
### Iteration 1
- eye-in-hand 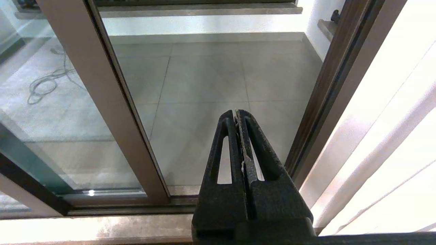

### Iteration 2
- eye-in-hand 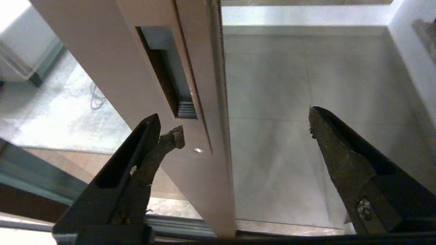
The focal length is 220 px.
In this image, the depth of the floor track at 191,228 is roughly 107.1 centimetres.
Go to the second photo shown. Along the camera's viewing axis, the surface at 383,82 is 133.1 centimetres out.
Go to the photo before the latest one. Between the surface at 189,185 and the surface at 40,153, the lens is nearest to the surface at 40,153.
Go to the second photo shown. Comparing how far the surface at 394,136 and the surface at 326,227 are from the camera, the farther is the surface at 394,136.
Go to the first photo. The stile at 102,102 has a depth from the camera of 53.7 centimetres.
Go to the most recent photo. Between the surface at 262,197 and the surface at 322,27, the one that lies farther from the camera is the surface at 322,27.
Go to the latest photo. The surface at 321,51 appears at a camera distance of 152.4 centimetres.
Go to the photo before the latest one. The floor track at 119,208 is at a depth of 96.3 centimetres.
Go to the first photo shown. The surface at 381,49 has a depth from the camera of 34.1 centimetres.
